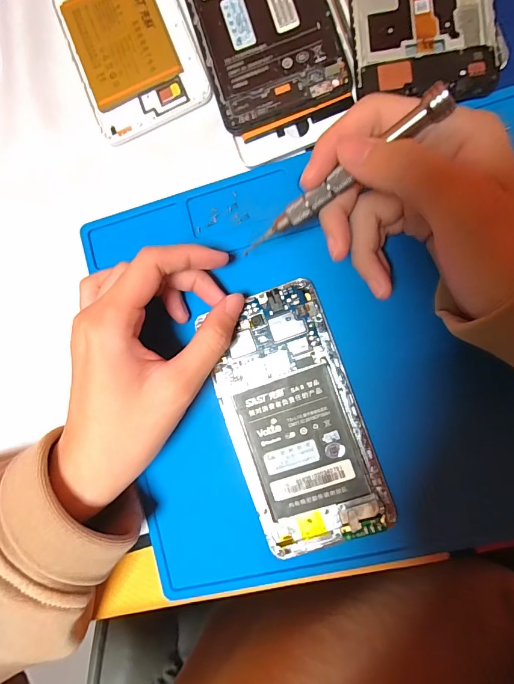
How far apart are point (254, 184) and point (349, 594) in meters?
0.292

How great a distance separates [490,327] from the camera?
15.4 centimetres

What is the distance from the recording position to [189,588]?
0.733 feet

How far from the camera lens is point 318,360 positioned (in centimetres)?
20.8

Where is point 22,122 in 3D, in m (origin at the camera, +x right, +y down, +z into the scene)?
(-0.148, -0.139, 0.244)

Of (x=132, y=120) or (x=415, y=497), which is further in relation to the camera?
(x=132, y=120)

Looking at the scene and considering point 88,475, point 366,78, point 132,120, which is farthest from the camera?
point 132,120

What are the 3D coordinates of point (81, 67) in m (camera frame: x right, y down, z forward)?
(-0.107, -0.167, 0.234)

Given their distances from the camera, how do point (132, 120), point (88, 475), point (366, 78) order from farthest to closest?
point (132, 120)
point (366, 78)
point (88, 475)

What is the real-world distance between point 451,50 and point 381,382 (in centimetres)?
17.8

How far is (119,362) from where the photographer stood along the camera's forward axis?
17.2 cm

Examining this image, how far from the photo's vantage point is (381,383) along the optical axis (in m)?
0.214

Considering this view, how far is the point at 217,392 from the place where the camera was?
0.722 ft

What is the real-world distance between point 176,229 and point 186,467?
0.140 meters

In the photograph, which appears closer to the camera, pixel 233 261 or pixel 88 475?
pixel 88 475

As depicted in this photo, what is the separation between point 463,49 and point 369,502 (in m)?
0.241

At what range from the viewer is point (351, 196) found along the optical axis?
0.173 m

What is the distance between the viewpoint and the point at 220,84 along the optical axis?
0.710 feet

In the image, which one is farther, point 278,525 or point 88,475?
point 278,525

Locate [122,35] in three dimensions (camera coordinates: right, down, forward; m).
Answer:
(-0.080, -0.183, 0.230)

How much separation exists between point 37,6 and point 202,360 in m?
0.251

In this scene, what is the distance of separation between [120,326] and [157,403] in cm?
4.0

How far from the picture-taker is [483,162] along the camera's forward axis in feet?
0.475
